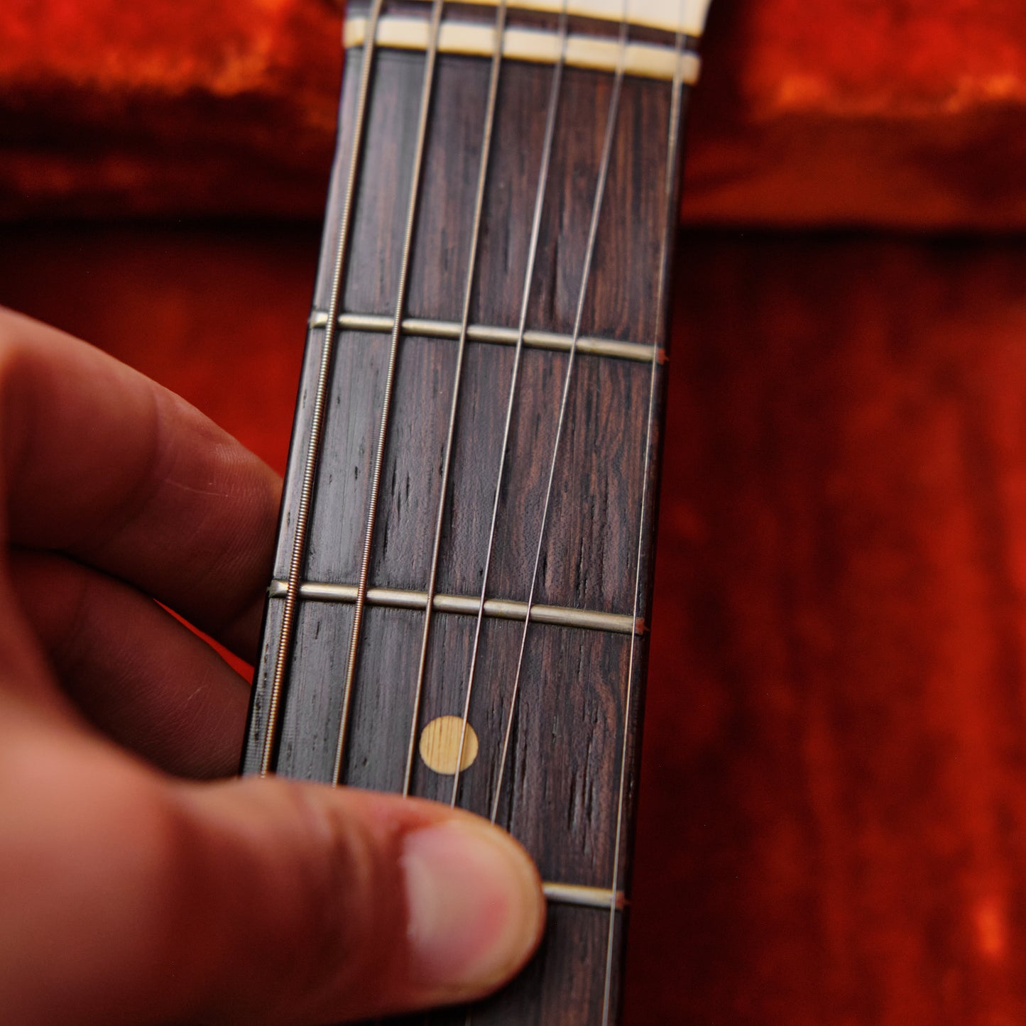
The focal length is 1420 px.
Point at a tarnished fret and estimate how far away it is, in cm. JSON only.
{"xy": [468, 606], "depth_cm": 16.3}
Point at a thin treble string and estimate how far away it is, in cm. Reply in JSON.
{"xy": [565, 403], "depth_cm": 17.1}
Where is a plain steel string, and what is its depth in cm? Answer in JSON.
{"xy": [645, 467], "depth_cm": 16.9}
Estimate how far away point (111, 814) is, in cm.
13.1
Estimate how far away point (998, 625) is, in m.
0.208
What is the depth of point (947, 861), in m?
0.197
